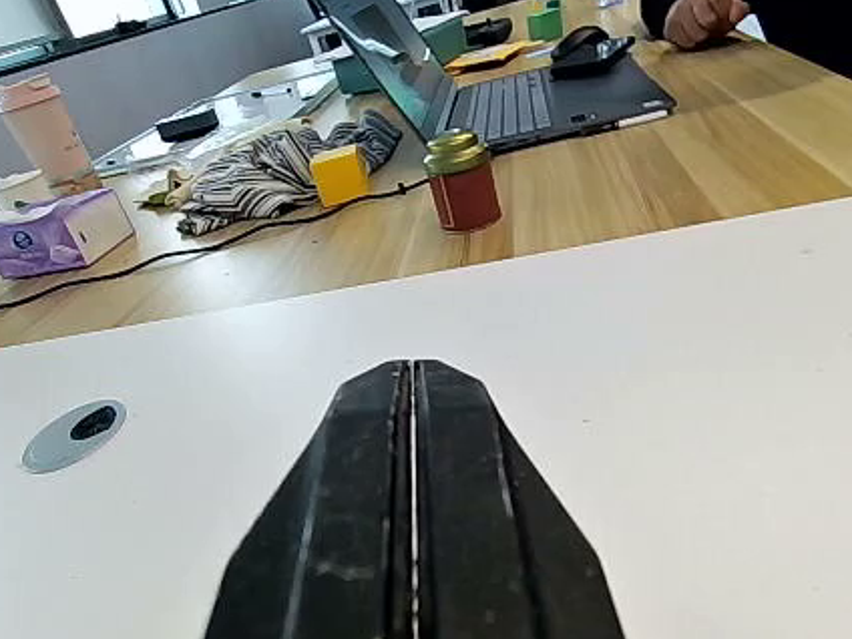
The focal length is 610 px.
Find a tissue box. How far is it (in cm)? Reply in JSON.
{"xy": [65, 234], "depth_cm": 66.9}
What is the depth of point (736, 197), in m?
0.428
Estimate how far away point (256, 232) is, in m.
0.651
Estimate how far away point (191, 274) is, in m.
0.601
